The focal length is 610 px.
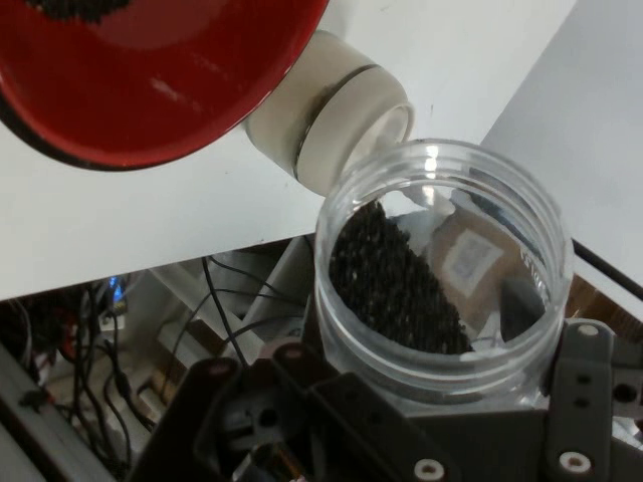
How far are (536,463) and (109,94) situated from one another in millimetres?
194

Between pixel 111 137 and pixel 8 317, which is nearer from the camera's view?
pixel 111 137

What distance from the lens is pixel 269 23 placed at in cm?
26.1

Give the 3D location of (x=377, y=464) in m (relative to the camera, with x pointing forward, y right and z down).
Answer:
(0.094, 0.008, 0.035)

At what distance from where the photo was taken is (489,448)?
0.11 metres

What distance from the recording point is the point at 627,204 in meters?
1.07

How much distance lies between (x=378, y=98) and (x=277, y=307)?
1243 mm

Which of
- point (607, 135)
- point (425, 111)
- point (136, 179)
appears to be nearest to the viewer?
point (136, 179)

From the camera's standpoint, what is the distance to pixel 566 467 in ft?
0.31

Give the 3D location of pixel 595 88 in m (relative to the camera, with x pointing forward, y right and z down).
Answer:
(1.038, 0.462, -0.257)

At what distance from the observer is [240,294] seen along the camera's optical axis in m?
1.54

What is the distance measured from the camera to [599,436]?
0.329ft

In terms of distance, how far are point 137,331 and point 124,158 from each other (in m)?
1.46

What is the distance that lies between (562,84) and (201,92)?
0.97 meters

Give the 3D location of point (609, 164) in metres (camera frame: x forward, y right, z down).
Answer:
(1.071, 0.501, -0.134)

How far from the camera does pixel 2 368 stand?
0.58 m

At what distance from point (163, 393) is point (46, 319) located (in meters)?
1.21

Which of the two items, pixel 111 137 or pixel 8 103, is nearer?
pixel 8 103

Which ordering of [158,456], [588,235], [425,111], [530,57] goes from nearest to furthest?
[158,456] < [425,111] < [530,57] < [588,235]

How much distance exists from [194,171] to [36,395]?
0.35 m

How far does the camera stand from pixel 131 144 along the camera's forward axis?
22.6 centimetres

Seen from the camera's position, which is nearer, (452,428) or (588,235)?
(452,428)

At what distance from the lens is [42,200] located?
0.29 metres
